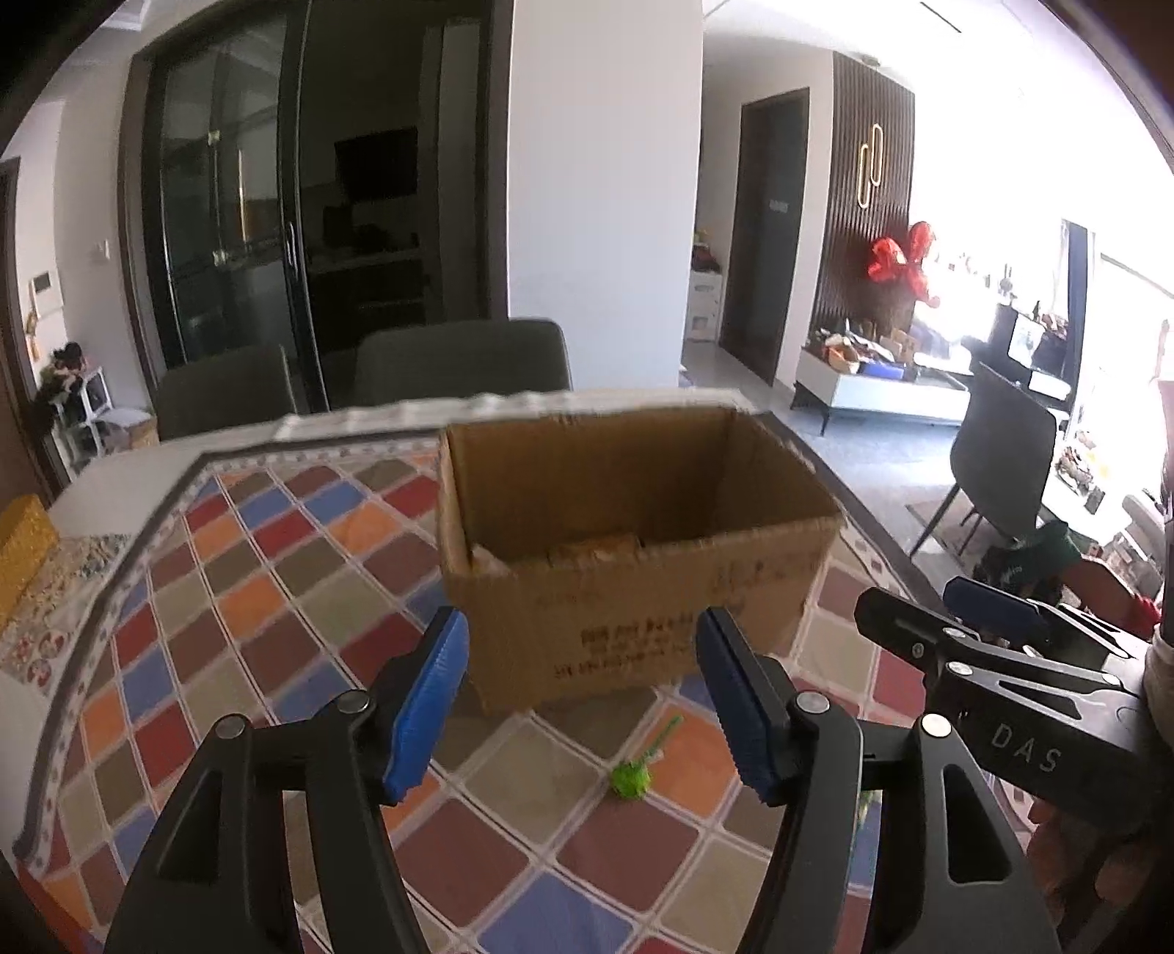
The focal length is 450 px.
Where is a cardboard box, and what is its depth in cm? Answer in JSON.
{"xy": [569, 607], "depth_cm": 22.2}
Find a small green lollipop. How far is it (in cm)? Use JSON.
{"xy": [629, 776], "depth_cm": 23.3}
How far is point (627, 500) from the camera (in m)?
0.374
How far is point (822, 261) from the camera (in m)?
2.018
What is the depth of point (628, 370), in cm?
152.7
